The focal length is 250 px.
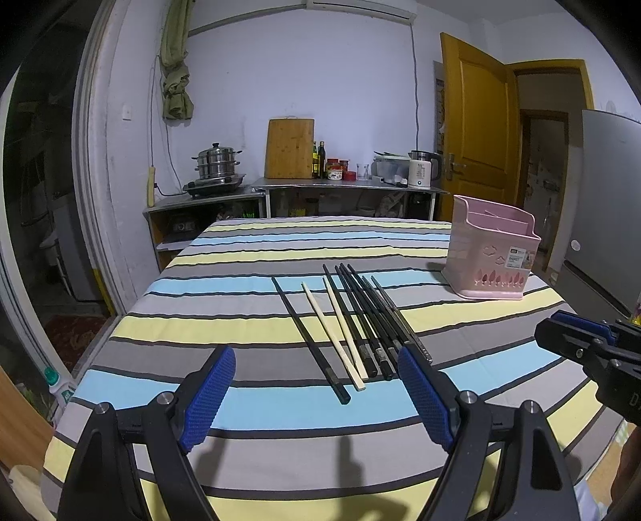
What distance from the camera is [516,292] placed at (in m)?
0.312

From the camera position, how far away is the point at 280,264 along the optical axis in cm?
41.7

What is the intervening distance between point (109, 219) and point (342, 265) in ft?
3.940

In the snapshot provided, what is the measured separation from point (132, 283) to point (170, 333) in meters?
1.201

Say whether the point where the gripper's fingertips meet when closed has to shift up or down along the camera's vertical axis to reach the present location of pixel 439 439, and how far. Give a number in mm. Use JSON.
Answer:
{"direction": "down", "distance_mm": 19}

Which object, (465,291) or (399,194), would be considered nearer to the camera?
(465,291)

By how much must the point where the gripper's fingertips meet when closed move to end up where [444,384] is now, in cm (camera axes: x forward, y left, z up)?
(-5.3, -4.8, -0.4)

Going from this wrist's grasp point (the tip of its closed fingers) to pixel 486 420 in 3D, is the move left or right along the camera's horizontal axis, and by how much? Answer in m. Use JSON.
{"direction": "right", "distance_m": 0.054}

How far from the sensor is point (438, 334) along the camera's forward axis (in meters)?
0.256

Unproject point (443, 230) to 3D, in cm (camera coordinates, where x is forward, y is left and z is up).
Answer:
(63.1, -36.2, 14.4)

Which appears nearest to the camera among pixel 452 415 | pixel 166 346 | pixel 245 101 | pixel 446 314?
pixel 452 415

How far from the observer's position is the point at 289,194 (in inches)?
61.59

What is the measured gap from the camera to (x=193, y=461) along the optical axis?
130 millimetres

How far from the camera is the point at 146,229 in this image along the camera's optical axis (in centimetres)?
116.2

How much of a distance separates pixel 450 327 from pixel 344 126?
1.684 m

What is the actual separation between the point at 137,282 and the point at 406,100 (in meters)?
2.215

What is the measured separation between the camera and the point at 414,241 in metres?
0.531

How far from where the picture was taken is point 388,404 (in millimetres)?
184

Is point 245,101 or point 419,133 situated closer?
point 245,101

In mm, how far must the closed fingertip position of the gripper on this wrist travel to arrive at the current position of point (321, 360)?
107

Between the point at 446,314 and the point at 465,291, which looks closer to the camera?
the point at 446,314

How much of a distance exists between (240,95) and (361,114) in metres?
0.878

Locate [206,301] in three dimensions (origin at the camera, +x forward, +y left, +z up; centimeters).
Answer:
(31.3, 15.2, -3.0)

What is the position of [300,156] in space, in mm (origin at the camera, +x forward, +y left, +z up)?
(1511, 117, 833)

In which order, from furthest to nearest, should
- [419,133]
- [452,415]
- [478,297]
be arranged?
[419,133] > [478,297] > [452,415]

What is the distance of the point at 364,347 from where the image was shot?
0.798 ft

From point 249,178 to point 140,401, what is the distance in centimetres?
169.0
